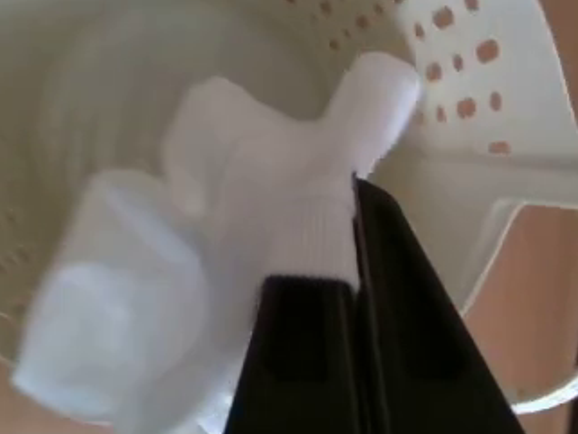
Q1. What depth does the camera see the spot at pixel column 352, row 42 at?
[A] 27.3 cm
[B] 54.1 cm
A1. B

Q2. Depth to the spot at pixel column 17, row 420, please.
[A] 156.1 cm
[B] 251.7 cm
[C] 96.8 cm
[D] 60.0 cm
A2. D

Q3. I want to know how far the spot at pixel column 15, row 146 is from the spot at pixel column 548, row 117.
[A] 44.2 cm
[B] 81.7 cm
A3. A

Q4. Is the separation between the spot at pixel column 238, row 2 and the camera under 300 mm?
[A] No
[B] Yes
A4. A

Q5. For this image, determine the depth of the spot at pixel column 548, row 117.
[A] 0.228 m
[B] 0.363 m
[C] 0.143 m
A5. B

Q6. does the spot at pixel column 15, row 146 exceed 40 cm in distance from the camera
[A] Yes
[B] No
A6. A

